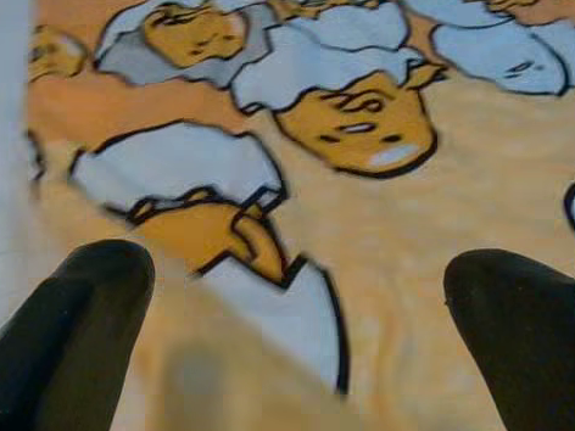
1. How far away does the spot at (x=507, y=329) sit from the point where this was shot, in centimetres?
8.6
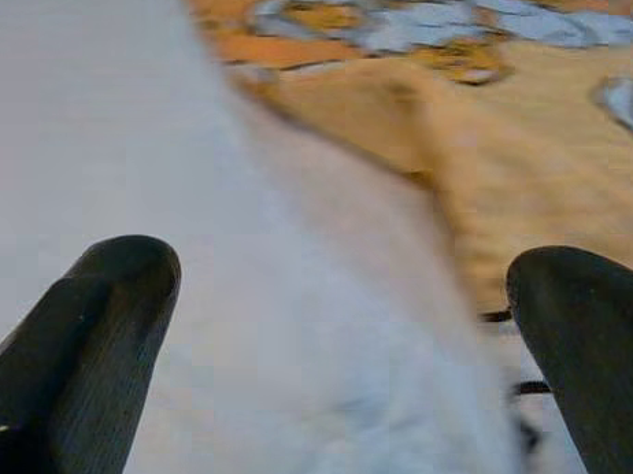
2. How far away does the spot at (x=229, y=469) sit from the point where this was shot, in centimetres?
26.9
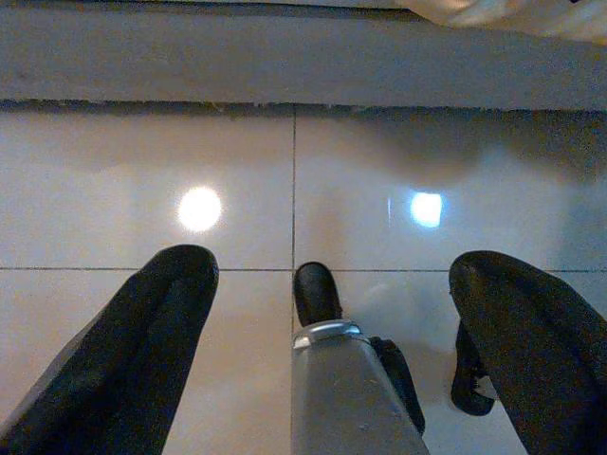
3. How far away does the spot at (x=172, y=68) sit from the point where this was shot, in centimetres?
44.4
